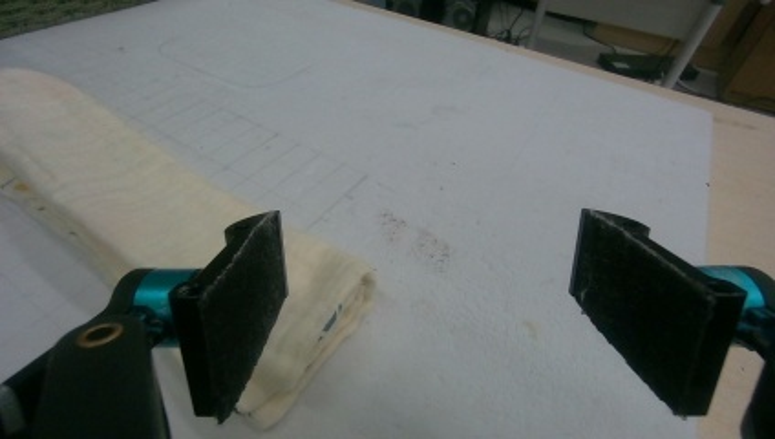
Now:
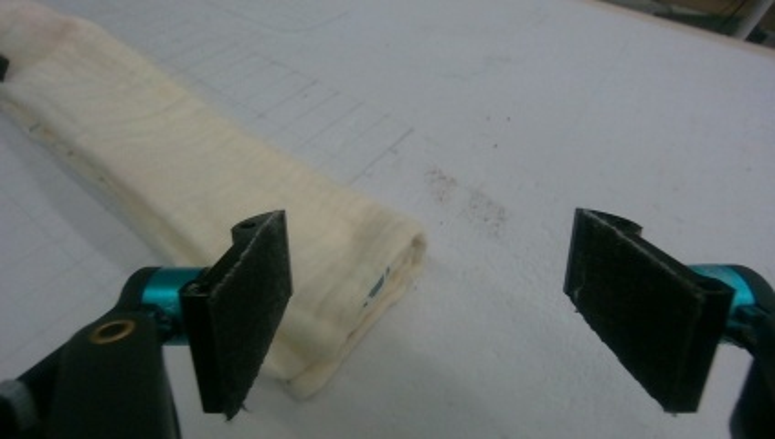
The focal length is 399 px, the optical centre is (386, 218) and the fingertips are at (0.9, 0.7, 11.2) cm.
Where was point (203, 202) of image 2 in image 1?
[175, 252]
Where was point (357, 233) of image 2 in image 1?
[314, 275]
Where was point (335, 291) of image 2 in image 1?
[294, 328]
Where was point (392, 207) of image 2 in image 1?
[346, 249]
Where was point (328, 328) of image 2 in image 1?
[287, 362]
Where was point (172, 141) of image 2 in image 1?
[144, 196]
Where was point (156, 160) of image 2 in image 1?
[129, 214]
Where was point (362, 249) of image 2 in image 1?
[319, 289]
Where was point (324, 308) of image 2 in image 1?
[284, 343]
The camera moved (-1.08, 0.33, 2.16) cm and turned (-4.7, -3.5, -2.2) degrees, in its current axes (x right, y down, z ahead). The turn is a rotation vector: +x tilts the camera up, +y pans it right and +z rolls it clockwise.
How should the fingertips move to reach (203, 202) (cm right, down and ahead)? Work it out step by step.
Match in image 1: (175, 252)
Lens distortion: small
Without the rotation = (175, 252) rotated by (4.7, 3.5, 2.2) degrees = (205, 211)
Parallax in y = 211 - 202 = 9 px, too small to triangulate
Depth: about 16.2 cm
Right of the camera = (x - centre x) * depth / focal length = (203 - 386) * 16.2 / 399 = -7.4 cm
Down from the camera = (y - centre y) * depth / focal length = (202 - 218) * 16.2 / 399 = -0.6 cm
From the fingertips = (right, down, depth) - fingertips = (-7.4, -0.6, 16.2) - (0.9, 0.7, 11.2) = (-8.3, -1.3, 5.0) cm
If I closed now, would that point be between the fingertips? no
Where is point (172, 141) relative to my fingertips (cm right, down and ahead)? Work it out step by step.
Match in image 1: (144, 196)
Lens distortion: small
Without the rotation = (144, 196) rotated by (4.7, 3.5, 2.2) degrees = (176, 156)
Parallax in y = 156 - 141 = 15 px
Pixels from centre = 156 - 218 = -62 px
Depth = (focal length * move down - pixels from centre * move ahead) / parallax = (399 * 0.33 - (-62) * 2.16) / 15 = (131.67 - (-133.92)) / 15 = 265.59 / 15 = 17.7 cm
Right of the camera = (x - centre x) * depth / focal length = (172 - 386) * 17.7 / 399 = -9.5 cm
Down from the camera = (y - centre y) * depth / focal length = (141 - 218) * 17.7 / 399 = -3.4 cm
From the fingertips = (right, down, depth) - fingertips = (-9.5, -3.4, 17.7) - (0.9, 0.7, 11.2) = (-10.4, -4.1, 6.5) cm
If I closed now, would that point be between the fingertips? no
